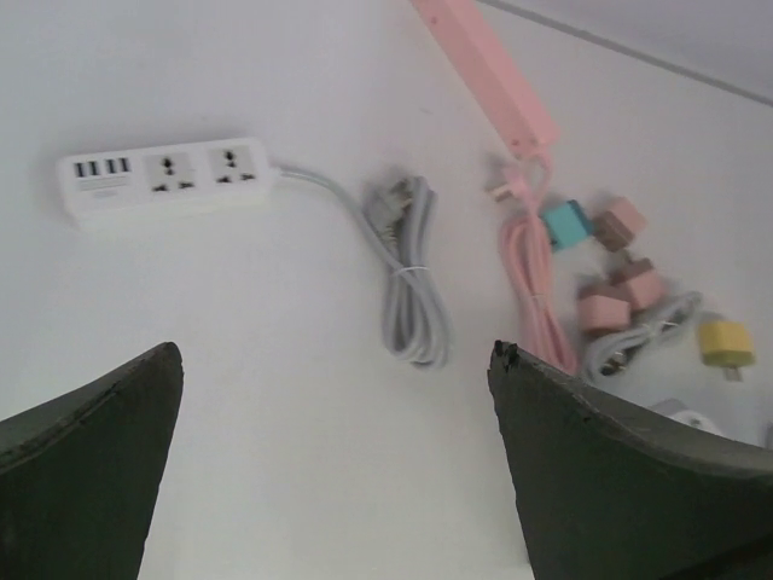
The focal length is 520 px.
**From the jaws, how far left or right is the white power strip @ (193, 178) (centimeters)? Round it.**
left 11 centimeters

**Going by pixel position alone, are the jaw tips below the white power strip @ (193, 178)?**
yes

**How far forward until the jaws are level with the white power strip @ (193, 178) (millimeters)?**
247 millimeters

